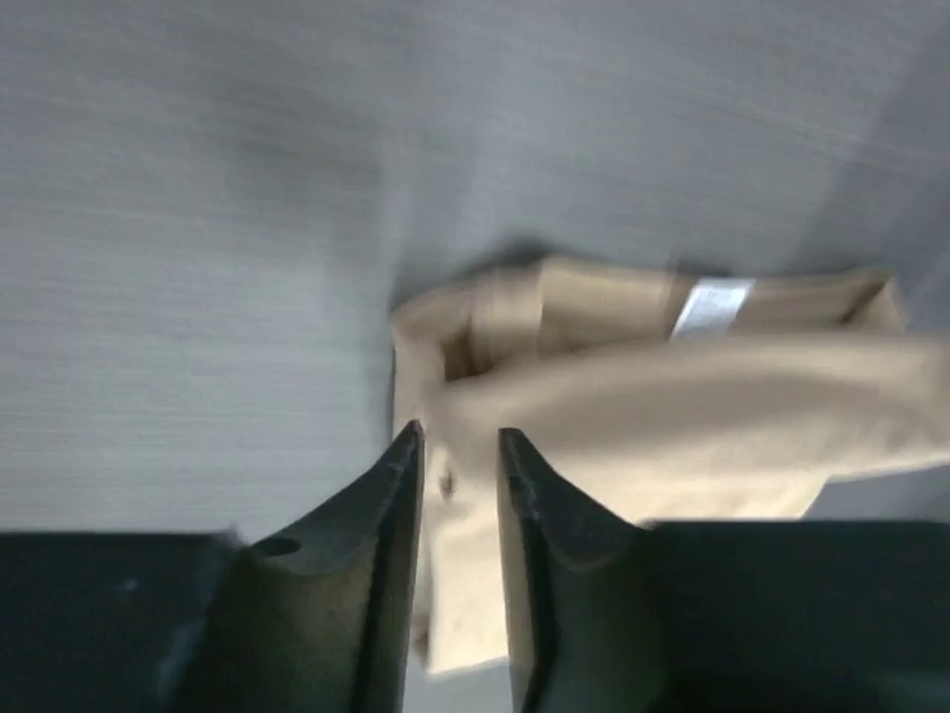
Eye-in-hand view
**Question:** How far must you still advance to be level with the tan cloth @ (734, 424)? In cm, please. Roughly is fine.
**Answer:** 3 cm forward.

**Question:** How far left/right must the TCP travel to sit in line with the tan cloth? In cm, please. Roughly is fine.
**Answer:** Just about 9 cm right.

